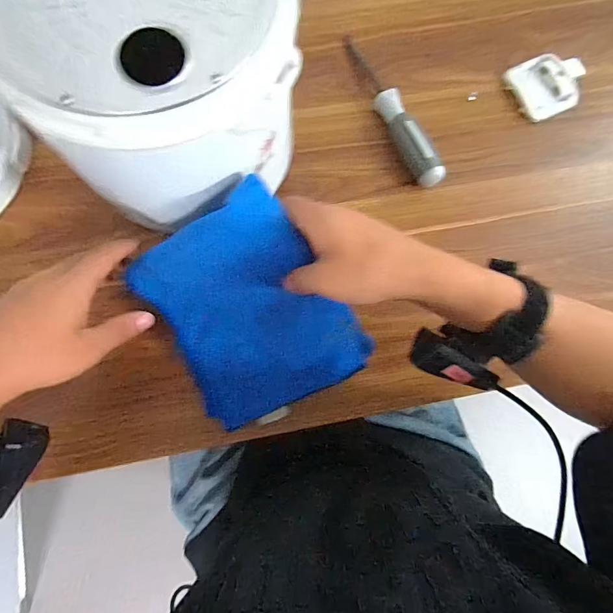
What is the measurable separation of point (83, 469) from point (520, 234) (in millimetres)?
494

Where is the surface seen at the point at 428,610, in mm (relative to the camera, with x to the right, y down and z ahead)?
(99, 247, 315)

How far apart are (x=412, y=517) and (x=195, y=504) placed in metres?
0.27

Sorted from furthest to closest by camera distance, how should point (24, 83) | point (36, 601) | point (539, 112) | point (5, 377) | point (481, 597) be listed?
point (36, 601) → point (539, 112) → point (481, 597) → point (5, 377) → point (24, 83)

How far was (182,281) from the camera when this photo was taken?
344 millimetres

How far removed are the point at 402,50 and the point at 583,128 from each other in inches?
9.05

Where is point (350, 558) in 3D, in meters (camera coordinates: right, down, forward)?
(0.040, 0.231, 0.356)

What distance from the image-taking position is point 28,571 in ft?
3.13

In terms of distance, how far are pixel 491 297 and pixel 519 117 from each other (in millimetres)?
318

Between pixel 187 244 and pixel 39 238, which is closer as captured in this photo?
pixel 187 244

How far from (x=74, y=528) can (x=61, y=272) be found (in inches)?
41.30

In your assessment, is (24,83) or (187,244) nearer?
(24,83)

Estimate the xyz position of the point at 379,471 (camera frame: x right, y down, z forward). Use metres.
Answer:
(0.076, 0.173, 0.405)

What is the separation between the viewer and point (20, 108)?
0.748 feet

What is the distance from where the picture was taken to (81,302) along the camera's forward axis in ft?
0.91

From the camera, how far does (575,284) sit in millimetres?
422

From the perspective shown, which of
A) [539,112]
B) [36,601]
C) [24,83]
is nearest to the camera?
[24,83]

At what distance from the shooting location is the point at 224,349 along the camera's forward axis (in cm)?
36.0

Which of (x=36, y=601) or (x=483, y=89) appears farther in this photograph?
(x=36, y=601)

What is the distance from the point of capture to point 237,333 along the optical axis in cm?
35.5

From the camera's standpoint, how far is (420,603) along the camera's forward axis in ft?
1.05

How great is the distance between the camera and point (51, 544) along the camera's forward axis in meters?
0.98

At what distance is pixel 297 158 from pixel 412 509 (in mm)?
368
